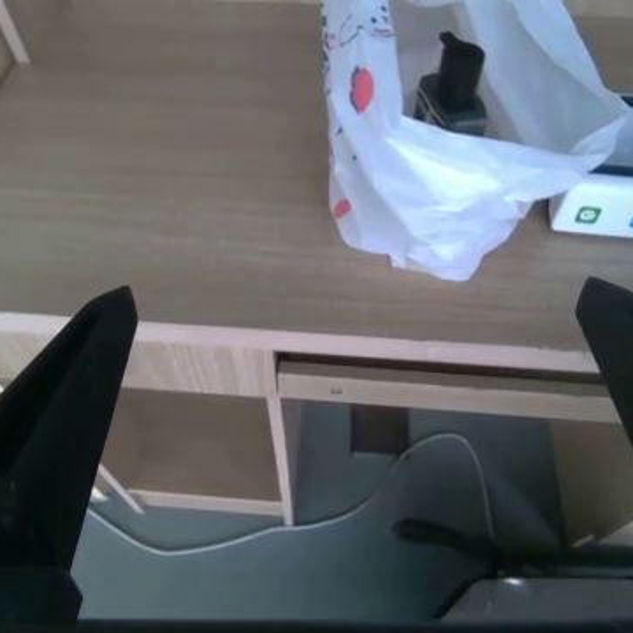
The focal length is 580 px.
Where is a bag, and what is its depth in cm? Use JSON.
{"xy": [435, 190], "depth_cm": 35.5}
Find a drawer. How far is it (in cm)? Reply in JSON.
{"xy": [169, 368], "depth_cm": 53.0}
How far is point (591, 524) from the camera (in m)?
0.92
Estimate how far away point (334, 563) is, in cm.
98.7
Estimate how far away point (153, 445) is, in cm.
99.6
